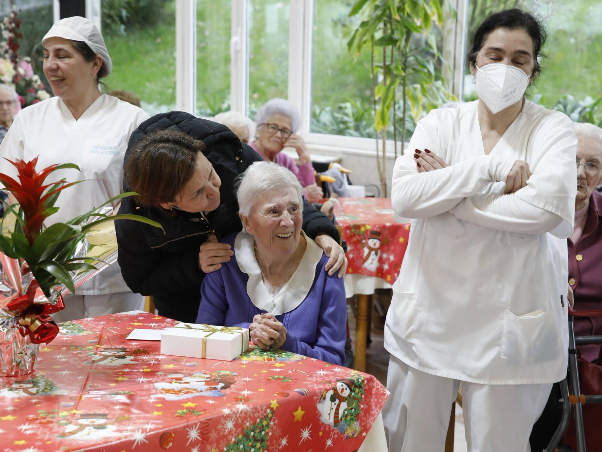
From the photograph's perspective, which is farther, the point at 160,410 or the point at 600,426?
the point at 600,426

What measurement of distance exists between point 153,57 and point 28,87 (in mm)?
1717

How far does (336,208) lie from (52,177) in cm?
167

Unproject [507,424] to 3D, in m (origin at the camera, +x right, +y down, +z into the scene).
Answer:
(0.58, 0.55, 1.85)

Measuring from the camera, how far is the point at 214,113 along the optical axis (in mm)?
6973

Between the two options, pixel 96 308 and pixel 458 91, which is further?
pixel 458 91

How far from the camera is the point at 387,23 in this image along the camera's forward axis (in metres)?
4.67

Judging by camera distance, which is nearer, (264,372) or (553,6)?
(264,372)

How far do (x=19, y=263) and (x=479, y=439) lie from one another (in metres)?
1.31

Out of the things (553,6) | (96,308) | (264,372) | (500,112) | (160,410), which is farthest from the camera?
(553,6)

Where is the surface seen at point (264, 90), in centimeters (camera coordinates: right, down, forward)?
(-36, -133, 654)

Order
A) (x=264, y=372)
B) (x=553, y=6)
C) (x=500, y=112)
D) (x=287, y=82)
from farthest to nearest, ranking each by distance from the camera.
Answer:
(x=287, y=82) > (x=553, y=6) > (x=500, y=112) > (x=264, y=372)

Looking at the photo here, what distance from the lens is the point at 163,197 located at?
6.12 feet

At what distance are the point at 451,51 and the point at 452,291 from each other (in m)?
3.57

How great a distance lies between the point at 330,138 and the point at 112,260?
440 centimetres

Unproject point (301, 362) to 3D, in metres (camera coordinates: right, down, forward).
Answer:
(0.00, 0.33, 1.59)

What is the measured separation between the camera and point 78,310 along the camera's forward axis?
2.52m

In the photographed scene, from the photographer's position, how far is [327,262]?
76.5 inches

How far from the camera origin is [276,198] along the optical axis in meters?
1.93

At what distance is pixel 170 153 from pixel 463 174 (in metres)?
0.81

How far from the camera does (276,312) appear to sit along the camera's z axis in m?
1.90

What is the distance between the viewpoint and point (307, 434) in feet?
4.54

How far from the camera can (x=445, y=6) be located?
196 inches
